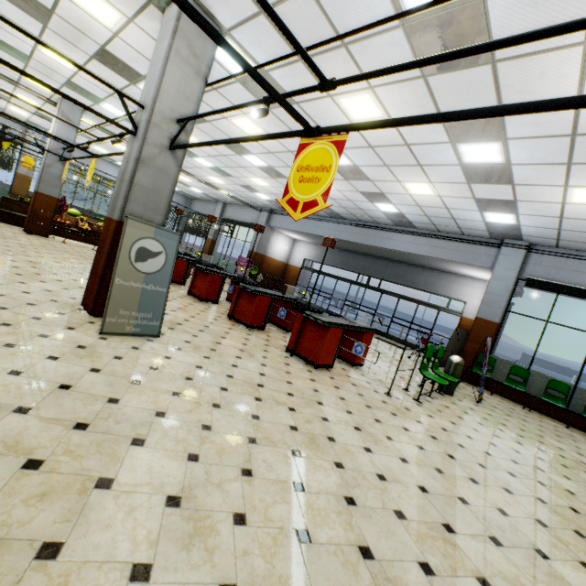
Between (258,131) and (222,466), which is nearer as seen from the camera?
(222,466)

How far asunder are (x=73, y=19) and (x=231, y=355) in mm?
7253

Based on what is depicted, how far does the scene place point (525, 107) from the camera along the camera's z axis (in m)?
1.65

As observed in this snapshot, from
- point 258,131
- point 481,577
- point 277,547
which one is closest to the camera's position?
point 277,547

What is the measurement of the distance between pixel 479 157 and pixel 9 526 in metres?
7.78

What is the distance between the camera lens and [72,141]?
35.9ft

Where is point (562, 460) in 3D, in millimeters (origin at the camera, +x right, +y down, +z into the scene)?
(4778, 2961, 5191)

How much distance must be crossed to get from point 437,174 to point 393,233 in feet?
18.8

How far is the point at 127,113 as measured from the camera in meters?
4.44

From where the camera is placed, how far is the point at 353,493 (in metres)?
2.52

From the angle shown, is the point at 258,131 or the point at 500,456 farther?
the point at 258,131

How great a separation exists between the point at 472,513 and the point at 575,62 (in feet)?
16.7

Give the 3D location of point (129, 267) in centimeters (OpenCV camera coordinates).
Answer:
(-235, -36, 421)

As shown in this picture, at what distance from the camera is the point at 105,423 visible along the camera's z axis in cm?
237

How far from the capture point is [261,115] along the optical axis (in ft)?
10.3

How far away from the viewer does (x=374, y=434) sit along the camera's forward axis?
375 cm

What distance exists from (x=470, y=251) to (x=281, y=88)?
8.71 metres

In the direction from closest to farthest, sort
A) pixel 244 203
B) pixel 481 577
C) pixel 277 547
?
pixel 277 547
pixel 481 577
pixel 244 203

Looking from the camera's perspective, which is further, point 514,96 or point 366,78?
point 514,96

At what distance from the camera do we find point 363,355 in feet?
23.0

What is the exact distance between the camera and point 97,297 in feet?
15.1

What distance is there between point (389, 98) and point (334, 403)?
202 inches

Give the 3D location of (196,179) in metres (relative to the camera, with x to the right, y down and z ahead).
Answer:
(-5.05, -5.96, 15.32)
